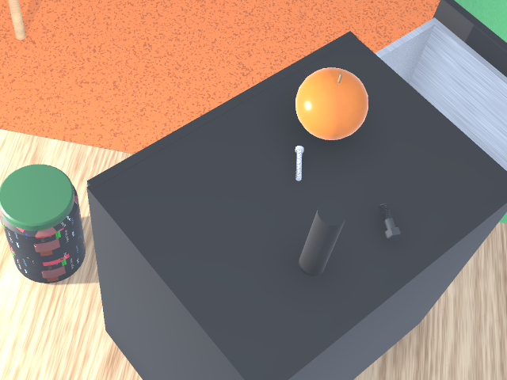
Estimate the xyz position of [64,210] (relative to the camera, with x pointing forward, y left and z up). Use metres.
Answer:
(0.826, 0.210, -0.022)

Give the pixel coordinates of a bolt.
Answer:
[299,161]

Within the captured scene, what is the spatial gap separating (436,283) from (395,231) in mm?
154

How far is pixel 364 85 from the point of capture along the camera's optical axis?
737 mm

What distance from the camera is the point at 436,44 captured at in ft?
2.844

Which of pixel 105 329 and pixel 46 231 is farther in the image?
pixel 105 329

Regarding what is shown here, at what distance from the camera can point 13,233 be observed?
32.80 inches

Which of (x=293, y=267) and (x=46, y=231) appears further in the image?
(x=46, y=231)

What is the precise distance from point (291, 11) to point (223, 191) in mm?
1760

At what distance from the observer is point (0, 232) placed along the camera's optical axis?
96.3 centimetres

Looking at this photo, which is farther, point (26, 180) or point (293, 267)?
point (26, 180)

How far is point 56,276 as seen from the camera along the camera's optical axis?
917 mm

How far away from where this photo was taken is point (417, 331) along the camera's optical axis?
37.65 inches

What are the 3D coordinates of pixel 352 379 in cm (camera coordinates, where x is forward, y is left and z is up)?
(90.6, -12.1, -23.1)

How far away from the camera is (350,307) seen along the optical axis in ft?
1.983

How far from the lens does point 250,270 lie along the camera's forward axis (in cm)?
61.2

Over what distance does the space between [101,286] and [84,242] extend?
0.502 ft

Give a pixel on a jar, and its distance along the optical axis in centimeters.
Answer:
[42, 222], 81.5 centimeters

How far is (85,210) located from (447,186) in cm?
51.0
